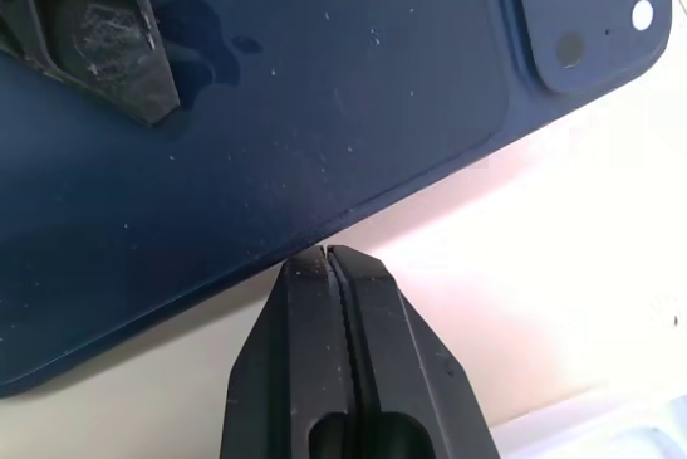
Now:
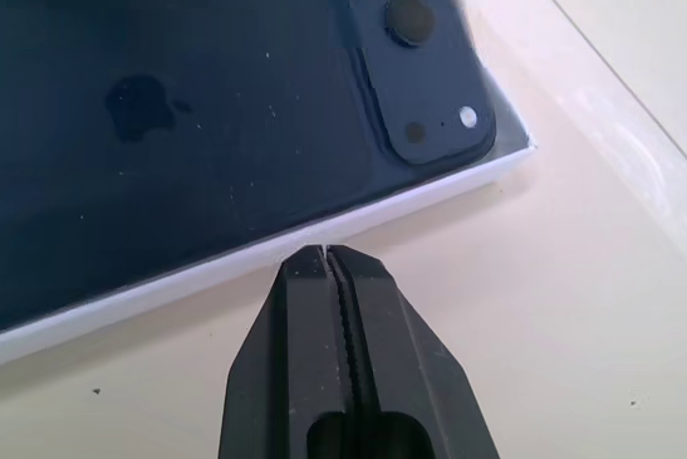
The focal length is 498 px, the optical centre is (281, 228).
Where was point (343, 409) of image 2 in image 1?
on the gripper
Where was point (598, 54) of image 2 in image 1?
out of view
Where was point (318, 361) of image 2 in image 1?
on the gripper
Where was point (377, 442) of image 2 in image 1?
on the gripper
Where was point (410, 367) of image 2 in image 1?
on the gripper
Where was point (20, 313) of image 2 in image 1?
moved
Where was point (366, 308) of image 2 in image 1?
on the gripper
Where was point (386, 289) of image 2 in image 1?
on the gripper
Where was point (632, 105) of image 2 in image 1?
out of view
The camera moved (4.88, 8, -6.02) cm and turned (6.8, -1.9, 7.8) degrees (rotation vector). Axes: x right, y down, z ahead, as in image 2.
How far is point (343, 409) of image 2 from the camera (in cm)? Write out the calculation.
In image 1: it moves with the camera, so can't triangulate
Estimated depth: about 5.8 cm
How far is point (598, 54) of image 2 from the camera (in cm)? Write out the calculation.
In image 1: out of view, so can't triangulate
Estimated depth: about 22.4 cm
